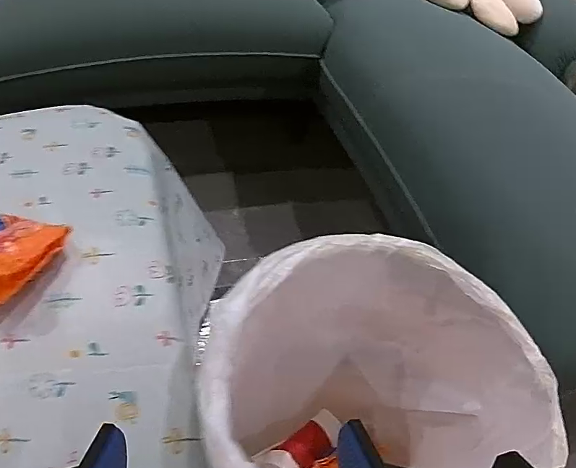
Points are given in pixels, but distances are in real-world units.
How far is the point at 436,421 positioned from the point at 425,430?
0.76 inches

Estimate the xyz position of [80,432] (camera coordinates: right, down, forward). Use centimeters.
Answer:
(-11.0, 10.4, 20.1)

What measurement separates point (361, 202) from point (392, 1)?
1.702 ft

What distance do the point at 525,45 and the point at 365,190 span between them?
2.369 ft

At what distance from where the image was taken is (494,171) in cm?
57.8

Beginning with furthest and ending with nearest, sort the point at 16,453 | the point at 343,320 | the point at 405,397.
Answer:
the point at 405,397 > the point at 343,320 > the point at 16,453

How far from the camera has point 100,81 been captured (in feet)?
2.460

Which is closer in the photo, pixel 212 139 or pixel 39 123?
pixel 39 123

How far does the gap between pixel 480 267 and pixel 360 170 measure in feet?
1.285

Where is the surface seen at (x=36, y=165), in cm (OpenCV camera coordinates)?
(-20.6, -6.6, 32.9)

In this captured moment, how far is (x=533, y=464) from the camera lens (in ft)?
0.819

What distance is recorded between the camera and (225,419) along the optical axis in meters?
0.195

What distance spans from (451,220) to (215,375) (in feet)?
1.498

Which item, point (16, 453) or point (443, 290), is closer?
point (16, 453)

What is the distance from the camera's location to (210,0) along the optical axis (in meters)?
0.775

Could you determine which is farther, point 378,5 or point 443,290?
point 378,5

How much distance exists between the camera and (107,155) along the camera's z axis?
35.1 cm

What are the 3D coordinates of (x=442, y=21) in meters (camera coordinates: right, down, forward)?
(0.385, -0.529, 0.957)

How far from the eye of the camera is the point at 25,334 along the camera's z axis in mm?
231

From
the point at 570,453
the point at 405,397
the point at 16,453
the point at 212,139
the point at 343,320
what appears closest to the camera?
the point at 16,453

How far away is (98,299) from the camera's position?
25.9 centimetres

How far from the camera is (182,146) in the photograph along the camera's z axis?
106.3 cm

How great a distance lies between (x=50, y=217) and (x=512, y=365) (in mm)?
364
